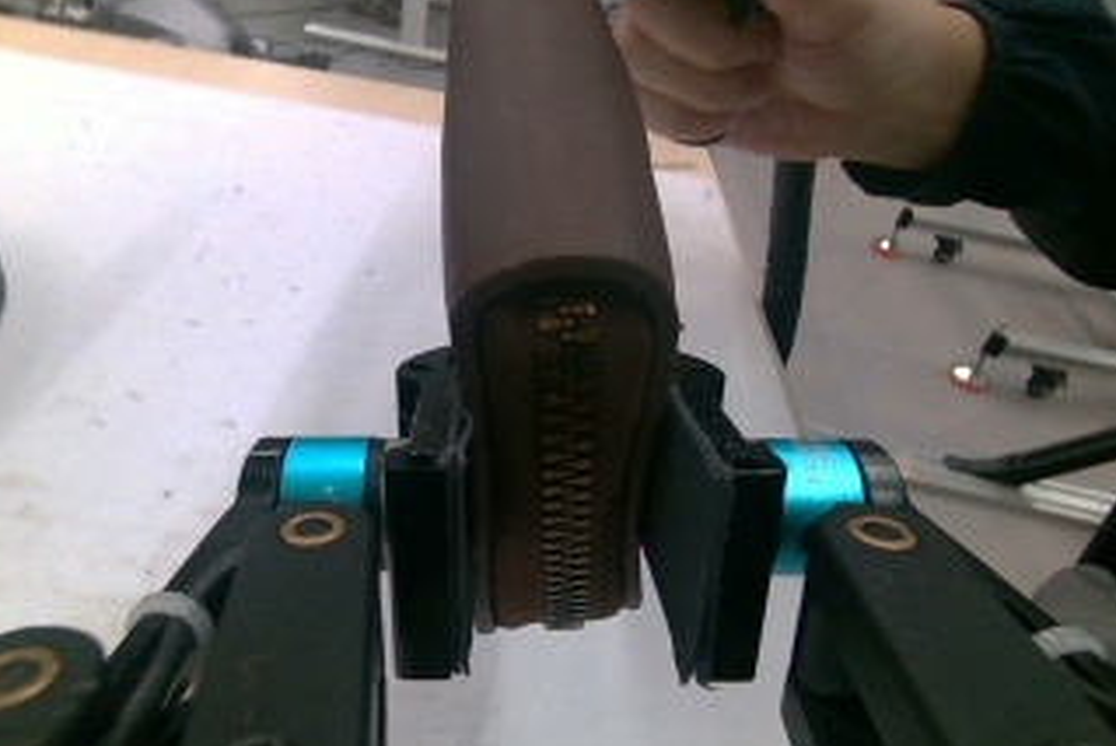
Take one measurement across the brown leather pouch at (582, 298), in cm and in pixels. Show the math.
Physical span ≈ 2.4 cm
Opposite edges: (447, 311), (670, 290)
Apparent span = √((670 - 447)² + (311 - 290)²) = 224 px
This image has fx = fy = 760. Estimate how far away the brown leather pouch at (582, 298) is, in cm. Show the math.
Depth = focal length · physical span / apparent span = 760 · 2.4 / 224 = 8.1 cm
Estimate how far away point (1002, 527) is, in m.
1.272
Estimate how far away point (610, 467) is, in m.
0.091
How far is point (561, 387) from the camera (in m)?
0.085
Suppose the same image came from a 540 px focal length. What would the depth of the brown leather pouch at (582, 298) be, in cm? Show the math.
Depth = focal length · physical span / apparent span = 540 · 2.4 / 224 = 5.8 cm
